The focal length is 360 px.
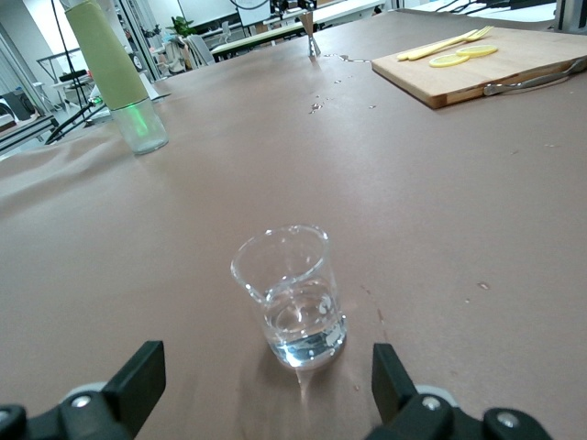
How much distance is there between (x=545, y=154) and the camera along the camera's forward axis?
0.946 feet

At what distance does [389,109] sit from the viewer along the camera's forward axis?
1.580ft

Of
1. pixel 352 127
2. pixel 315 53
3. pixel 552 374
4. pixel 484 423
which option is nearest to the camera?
pixel 484 423

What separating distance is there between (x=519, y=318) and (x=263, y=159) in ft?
1.112

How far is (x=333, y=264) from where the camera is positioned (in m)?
0.243

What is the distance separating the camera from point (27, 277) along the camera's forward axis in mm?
345

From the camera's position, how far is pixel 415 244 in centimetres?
23.8

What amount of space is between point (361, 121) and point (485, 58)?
217 millimetres

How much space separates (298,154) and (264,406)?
0.311 m

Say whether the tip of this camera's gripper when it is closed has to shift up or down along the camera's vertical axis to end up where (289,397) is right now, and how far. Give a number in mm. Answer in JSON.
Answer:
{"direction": "down", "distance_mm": 25}

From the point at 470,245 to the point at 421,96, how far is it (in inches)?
12.25

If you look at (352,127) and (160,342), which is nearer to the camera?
(160,342)

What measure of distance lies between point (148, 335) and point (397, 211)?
199 millimetres

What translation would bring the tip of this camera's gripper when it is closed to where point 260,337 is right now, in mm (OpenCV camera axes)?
(-10, 8, 41)

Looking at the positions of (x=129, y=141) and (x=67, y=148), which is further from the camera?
(x=67, y=148)

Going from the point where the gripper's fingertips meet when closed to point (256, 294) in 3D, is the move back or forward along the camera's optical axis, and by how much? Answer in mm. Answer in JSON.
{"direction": "forward", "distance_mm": 58}

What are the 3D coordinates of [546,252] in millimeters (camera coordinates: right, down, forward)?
(144, 18, 202)

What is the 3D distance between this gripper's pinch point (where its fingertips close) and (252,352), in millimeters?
39

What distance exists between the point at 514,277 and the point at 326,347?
0.111m

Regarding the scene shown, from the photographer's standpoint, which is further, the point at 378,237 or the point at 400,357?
the point at 378,237

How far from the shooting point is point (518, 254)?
206 millimetres

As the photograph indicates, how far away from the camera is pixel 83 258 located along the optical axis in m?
0.347

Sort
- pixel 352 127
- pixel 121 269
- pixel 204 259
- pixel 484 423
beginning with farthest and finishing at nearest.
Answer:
pixel 352 127
pixel 121 269
pixel 204 259
pixel 484 423

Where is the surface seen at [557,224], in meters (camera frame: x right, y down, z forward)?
(0.163, 0.002, 0.219)

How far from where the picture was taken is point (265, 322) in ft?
0.654

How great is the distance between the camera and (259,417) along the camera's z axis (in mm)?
165

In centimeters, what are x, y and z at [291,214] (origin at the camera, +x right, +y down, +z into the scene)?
(-0.4, -0.7, 31.4)
